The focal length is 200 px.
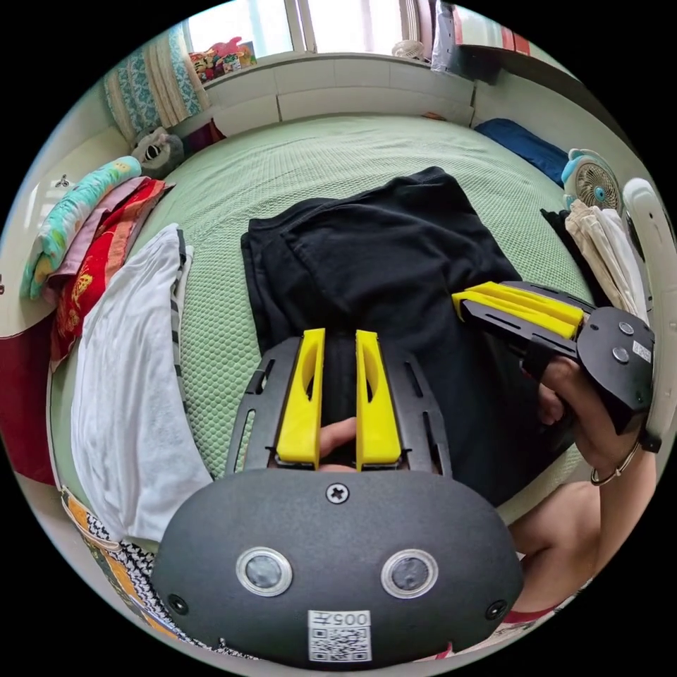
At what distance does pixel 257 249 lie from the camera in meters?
0.210

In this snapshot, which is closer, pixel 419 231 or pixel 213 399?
pixel 213 399

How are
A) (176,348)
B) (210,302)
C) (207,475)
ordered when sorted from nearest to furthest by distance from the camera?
(207,475) < (176,348) < (210,302)

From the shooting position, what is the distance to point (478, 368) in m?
0.162

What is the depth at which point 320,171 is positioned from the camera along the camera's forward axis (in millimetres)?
300

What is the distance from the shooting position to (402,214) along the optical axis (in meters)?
0.215

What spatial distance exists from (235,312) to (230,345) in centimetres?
3.8

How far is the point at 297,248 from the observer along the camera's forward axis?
0.647ft

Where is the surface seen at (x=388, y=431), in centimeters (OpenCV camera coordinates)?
(1.8, 3.3, 7.0)

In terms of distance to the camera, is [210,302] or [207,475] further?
[210,302]

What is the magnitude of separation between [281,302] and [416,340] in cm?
13.4

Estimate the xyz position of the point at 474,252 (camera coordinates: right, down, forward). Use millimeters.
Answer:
(165, -114, 198)

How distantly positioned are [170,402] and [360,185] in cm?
39.5

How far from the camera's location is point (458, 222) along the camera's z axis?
8.23 inches

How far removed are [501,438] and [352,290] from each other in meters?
0.208

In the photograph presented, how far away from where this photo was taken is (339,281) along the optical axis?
191 millimetres

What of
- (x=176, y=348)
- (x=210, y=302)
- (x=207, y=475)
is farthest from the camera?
(x=210, y=302)

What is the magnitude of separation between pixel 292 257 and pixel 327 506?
0.210 meters

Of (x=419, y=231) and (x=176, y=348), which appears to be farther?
(x=419, y=231)

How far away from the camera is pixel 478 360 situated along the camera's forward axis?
164 millimetres

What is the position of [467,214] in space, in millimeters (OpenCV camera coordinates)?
(176, -181, 208)

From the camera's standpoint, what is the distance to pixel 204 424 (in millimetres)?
161

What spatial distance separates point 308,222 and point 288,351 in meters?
0.179
